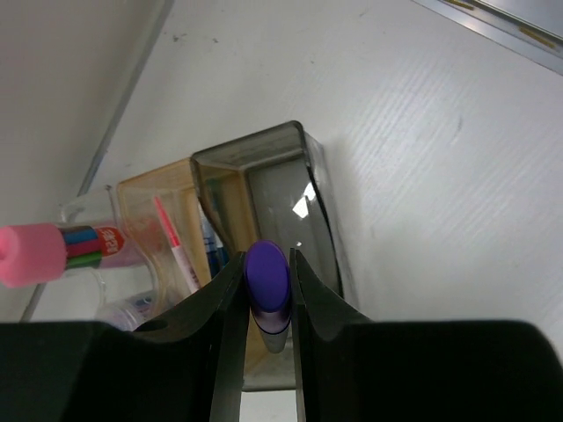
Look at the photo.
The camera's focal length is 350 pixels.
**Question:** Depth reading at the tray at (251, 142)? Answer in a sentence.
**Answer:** It's 22.2 cm away.

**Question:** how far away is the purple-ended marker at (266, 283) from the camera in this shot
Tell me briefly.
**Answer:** Somewhere near 11.9 cm.

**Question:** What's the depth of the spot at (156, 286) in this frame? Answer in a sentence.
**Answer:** I'd say 28.5 cm.

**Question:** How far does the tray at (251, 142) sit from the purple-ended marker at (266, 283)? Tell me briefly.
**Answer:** approx 12.5 cm

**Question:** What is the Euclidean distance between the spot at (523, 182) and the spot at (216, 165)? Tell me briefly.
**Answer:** roughly 20.3 cm

